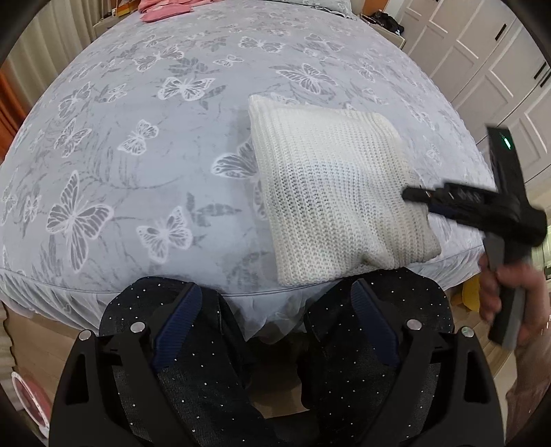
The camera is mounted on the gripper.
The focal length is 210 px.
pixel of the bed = <144, 144>
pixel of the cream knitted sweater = <338, 192>
